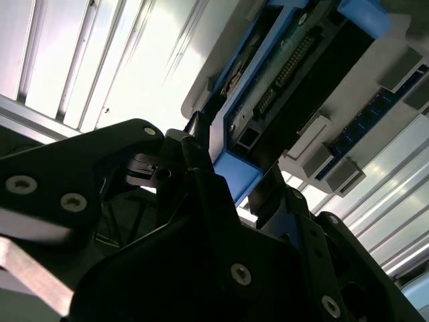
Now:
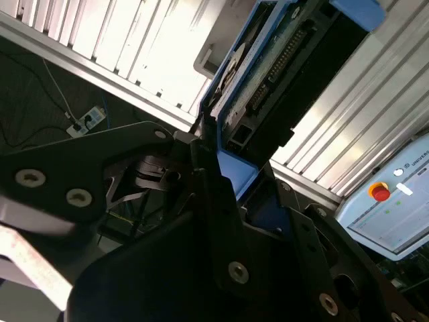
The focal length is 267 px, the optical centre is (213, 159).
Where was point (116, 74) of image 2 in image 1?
[61, 122]
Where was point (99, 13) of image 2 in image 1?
[19, 27]
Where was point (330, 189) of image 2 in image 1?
hidden
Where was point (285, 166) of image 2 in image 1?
hidden
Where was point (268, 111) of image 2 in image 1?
moved
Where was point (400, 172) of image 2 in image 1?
out of view
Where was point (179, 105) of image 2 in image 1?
hidden
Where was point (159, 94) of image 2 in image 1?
hidden
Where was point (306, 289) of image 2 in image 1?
on the gripper
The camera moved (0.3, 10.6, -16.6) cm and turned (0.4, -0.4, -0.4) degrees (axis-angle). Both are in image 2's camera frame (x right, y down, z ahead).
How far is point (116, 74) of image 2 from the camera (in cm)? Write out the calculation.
Match in image 1: (61, 122)
Lens distortion: small
Without the rotation = (61, 122) rotated by (-0.4, 0.4, 0.4) degrees = (64, 123)
Disparity in x = 64 - 116 = -52 px
Pixels from centre = 64 - 213 = -149 px
Depth = (focal length * move right - pixels from centre * move ahead) / disparity = (267 * 0.3 - (-149) * (-16.6)) / (-52) = (80.1 - 2473.4) / (-52) = -2393.3 / (-52) = 46.0 cm
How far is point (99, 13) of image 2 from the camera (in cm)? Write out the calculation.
Match in image 1: (19, 27)
Lens distortion: small
Without the rotation = (19, 27) rotated by (-0.4, 0.4, 0.4) degrees = (23, 29)
Disparity in x = 23 - 99 = -76 px
Pixels from centre = 23 - 213 = -190 px
Depth = (focal length * move right - pixels from centre * move ahead) / disparity = (267 * 0.3 - (-190) * (-16.6)) / (-76) = (80.1 - 3154) / (-76) = -3073.9 / (-76) = 40.4 cm
